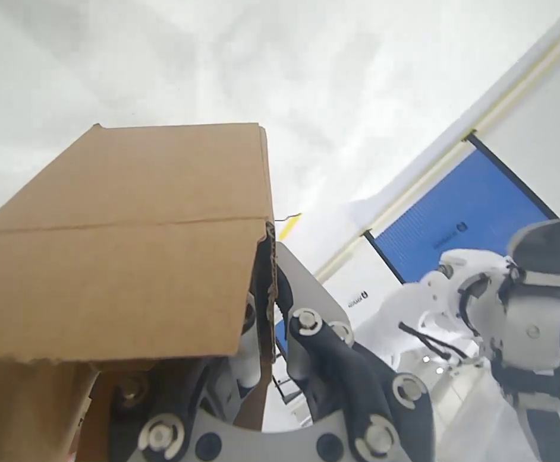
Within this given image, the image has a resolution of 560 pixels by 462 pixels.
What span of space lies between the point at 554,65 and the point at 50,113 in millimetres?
3249

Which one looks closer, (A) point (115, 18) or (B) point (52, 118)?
(A) point (115, 18)

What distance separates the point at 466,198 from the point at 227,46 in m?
3.11

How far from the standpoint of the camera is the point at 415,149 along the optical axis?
22.56 inches

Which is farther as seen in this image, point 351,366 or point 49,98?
point 49,98

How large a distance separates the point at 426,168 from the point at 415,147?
261.8cm

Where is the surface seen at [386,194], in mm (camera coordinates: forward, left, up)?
(2839, -1044, 358)

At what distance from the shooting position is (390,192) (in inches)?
112.50

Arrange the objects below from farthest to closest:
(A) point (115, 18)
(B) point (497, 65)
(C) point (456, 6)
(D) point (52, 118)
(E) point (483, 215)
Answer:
1. (E) point (483, 215)
2. (B) point (497, 65)
3. (C) point (456, 6)
4. (D) point (52, 118)
5. (A) point (115, 18)

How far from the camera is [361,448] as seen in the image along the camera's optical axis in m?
0.05

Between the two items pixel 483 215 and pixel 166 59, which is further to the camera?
pixel 483 215

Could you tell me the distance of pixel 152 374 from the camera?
0.07 meters

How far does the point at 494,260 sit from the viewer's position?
31.8cm

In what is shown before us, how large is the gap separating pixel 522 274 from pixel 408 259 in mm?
3306

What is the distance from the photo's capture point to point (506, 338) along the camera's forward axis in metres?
0.20

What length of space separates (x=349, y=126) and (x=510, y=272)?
0.25 meters

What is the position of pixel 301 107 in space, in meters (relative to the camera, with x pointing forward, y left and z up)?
(0.297, -0.022, 0.127)

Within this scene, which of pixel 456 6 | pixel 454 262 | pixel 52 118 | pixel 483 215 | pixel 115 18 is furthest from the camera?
pixel 483 215

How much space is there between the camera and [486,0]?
0.981 feet

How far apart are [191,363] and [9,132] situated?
194 mm

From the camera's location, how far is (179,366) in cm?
7.1

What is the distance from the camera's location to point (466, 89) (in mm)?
458

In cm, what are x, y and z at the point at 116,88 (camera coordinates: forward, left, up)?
(18.2, 10.6, 9.3)
